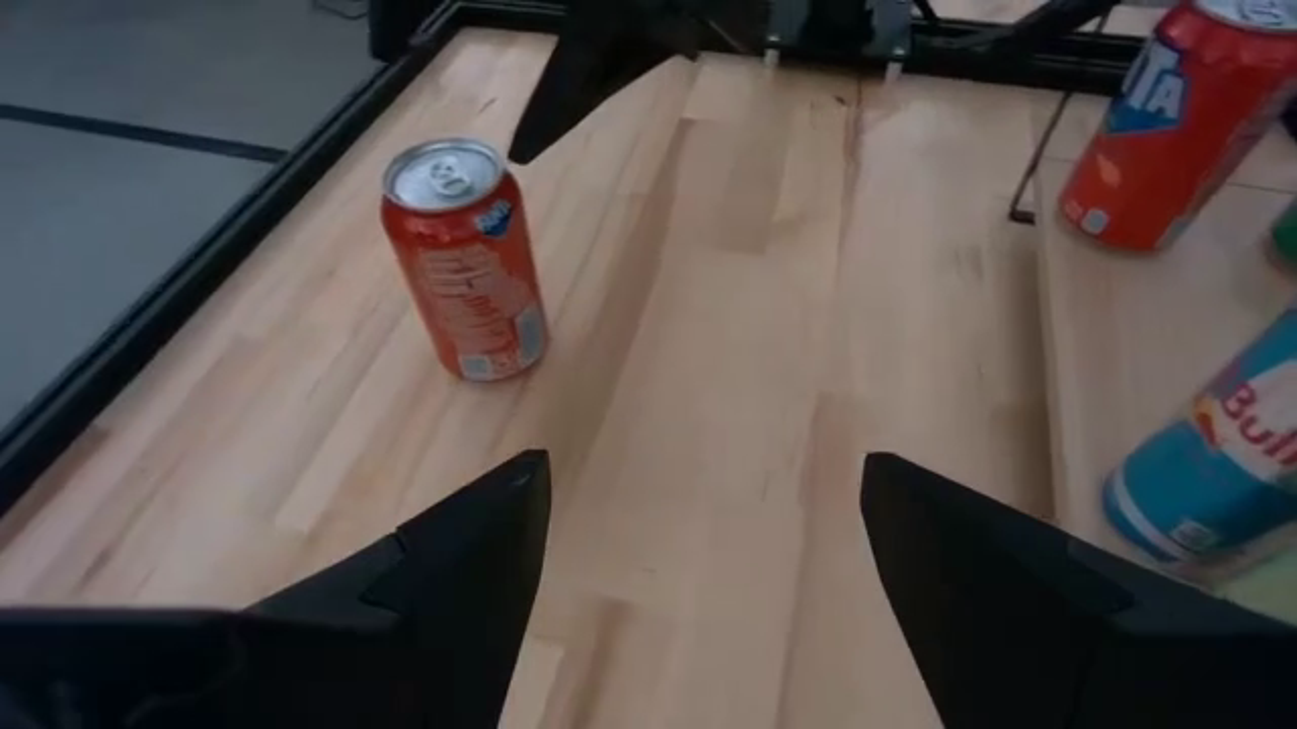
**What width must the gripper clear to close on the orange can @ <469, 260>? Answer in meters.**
About 0.059 m.

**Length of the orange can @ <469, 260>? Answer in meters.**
Best guess, 0.125 m.

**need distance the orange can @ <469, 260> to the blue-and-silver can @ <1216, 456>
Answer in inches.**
Looks like 11.5 in.

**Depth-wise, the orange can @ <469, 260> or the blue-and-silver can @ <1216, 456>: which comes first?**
The nearer one is the blue-and-silver can.

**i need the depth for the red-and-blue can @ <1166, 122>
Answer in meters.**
Somewhere near 0.309 m.

